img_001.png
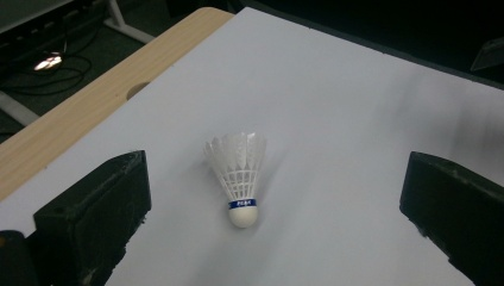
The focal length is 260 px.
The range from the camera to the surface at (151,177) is 277mm.
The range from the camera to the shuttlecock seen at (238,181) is 234mm.
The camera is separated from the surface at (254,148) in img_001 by 240mm.
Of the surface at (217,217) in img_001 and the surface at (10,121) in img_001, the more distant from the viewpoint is the surface at (10,121) in img_001.
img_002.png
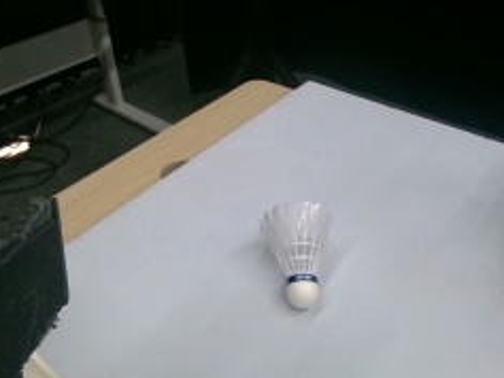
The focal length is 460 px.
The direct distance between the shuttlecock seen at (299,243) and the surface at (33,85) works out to 2097mm.
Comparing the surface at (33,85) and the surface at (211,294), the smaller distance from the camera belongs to the surface at (211,294).
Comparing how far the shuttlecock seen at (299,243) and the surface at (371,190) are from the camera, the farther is the surface at (371,190).
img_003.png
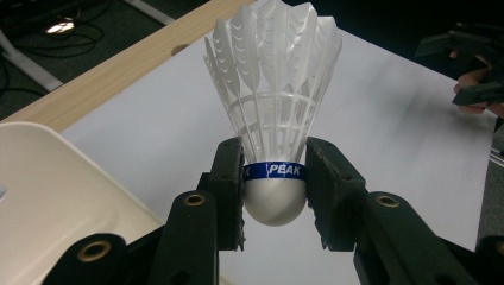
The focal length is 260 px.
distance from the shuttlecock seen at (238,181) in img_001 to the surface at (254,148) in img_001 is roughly 34mm
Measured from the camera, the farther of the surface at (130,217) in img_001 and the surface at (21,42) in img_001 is the surface at (21,42) in img_001.
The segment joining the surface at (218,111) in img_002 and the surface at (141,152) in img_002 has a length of 136mm.
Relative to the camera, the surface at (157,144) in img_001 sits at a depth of 302mm.
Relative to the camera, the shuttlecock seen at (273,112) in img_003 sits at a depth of 90mm.
